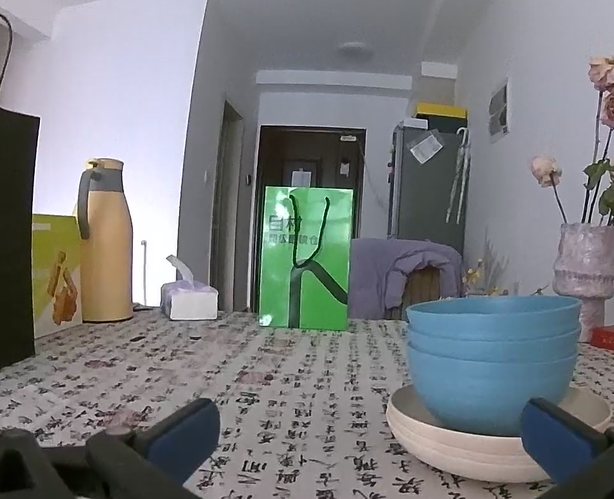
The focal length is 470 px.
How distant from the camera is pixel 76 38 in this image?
335.1 cm

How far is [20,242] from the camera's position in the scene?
0.586m

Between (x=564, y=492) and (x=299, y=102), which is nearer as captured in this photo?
(x=564, y=492)

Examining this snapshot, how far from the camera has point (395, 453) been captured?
38.7 cm

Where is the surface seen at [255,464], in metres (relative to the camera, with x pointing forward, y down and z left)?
(0.358, 0.174, 0.046)

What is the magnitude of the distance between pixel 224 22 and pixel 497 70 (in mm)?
2335

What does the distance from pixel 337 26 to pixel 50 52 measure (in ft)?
8.315

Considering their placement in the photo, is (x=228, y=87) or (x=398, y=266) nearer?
(x=398, y=266)

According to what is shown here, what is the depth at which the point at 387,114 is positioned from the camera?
540.0 cm

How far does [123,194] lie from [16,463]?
949mm

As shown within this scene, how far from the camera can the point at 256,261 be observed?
558.0 centimetres

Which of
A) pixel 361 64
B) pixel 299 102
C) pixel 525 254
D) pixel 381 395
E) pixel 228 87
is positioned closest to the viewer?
pixel 381 395

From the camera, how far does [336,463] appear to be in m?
0.366

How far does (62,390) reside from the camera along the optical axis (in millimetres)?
489

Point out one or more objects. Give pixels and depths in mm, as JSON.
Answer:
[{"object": "patterned tablecloth", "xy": [275, 409], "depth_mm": 491}]

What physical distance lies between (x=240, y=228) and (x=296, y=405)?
4757mm

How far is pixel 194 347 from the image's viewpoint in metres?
0.747

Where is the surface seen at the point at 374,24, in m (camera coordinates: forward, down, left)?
(3.810, -1.988, -0.535)
